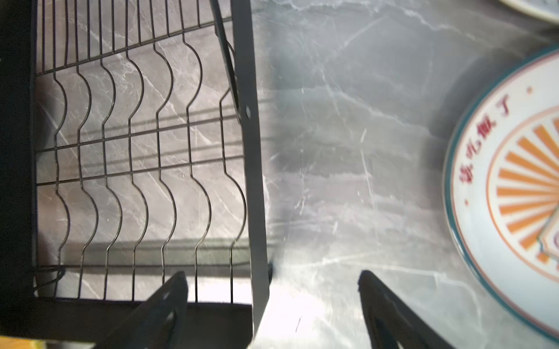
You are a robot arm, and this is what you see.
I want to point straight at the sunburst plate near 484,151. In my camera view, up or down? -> up
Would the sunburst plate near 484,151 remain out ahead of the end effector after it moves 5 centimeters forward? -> Yes.
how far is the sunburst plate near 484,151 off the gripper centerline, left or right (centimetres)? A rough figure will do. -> 17 right
